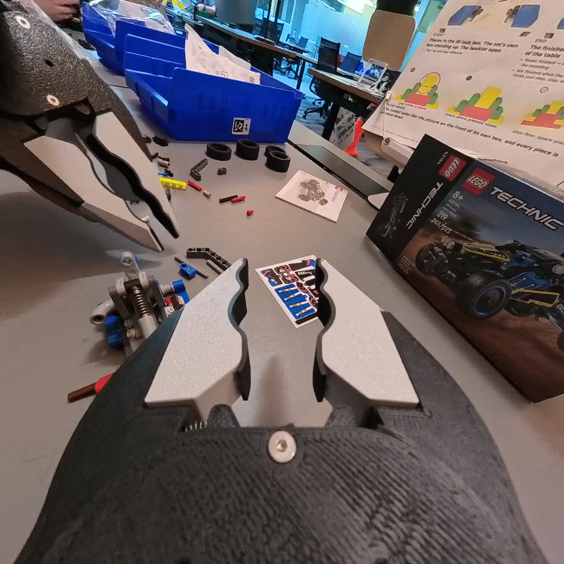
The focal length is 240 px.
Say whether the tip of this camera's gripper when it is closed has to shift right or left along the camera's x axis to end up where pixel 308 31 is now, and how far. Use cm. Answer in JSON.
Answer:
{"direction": "right", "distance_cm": 56.6}

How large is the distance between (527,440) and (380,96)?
204.6 centimetres

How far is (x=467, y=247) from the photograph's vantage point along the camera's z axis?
0.24 meters

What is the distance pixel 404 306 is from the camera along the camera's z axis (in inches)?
10.79

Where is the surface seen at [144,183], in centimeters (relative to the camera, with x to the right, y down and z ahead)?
(-11.4, -8.2, 19.8)

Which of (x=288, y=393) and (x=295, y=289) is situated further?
(x=295, y=289)

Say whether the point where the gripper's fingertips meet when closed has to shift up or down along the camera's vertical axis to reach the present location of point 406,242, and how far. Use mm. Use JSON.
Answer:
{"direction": "up", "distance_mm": 36}

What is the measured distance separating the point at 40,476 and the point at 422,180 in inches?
15.14

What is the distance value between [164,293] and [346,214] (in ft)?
1.07

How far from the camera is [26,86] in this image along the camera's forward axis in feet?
0.47

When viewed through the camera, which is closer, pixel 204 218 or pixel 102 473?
pixel 102 473

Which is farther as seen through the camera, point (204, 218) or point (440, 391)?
point (204, 218)

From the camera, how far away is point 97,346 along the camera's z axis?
161mm

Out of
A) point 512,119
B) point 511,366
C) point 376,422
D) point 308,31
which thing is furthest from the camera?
point 308,31

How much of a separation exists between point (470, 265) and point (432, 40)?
36.2 centimetres

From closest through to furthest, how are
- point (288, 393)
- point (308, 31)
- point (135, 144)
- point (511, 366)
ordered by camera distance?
point (288, 393), point (135, 144), point (511, 366), point (308, 31)

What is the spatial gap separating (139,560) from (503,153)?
43.8cm

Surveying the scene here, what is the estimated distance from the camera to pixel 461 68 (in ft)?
1.07

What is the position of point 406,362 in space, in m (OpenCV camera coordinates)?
(0.038, 0.025, 0.072)

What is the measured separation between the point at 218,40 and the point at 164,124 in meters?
3.62

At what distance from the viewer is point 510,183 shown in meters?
0.21

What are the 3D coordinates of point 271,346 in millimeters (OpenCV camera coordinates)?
(-8, 53, 195)

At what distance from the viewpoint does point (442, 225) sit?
25.9 centimetres

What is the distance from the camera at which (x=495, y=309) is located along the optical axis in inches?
9.09

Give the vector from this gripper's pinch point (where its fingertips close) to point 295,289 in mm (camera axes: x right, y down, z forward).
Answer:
(15, 23, 95)

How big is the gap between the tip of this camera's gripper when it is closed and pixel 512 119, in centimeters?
36.4

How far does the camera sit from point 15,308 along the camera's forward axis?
164 mm
